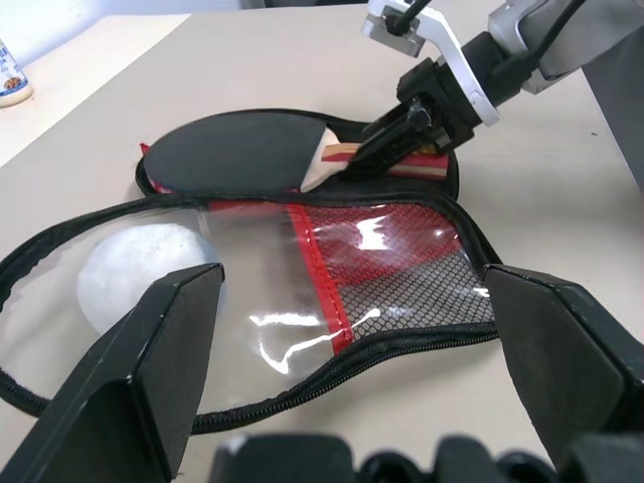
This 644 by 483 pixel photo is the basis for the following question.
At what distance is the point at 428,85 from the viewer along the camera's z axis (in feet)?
0.80

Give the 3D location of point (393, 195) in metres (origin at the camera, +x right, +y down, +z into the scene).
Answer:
(0.047, -0.031, 0.266)

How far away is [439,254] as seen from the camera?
9.52 inches

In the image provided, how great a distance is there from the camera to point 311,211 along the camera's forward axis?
265 millimetres

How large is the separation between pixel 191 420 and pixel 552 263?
0.24 m

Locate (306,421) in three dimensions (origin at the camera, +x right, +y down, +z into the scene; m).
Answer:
(-0.008, 0.087, 0.191)

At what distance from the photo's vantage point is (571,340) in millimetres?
68

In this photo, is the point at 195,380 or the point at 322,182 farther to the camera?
the point at 322,182

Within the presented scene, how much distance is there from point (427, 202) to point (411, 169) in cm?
4.1

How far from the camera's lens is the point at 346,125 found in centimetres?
35.7

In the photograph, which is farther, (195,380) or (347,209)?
(347,209)

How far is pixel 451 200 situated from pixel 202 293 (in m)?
0.20

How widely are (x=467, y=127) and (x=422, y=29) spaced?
6.6cm

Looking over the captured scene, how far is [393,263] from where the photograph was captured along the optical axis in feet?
0.79

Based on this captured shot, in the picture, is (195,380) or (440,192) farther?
(440,192)

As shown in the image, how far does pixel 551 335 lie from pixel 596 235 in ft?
0.74

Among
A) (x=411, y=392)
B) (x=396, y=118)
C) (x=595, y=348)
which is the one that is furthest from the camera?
(x=396, y=118)

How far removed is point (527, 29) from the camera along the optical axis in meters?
0.23

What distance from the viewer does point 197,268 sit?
0.10 meters

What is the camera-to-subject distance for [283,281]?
257mm

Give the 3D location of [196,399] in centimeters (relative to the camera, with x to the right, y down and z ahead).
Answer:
(-2.6, 3.3, 8.1)

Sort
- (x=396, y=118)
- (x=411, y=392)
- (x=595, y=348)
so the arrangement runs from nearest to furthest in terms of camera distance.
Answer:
(x=595, y=348)
(x=411, y=392)
(x=396, y=118)

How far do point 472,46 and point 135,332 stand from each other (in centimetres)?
25.1
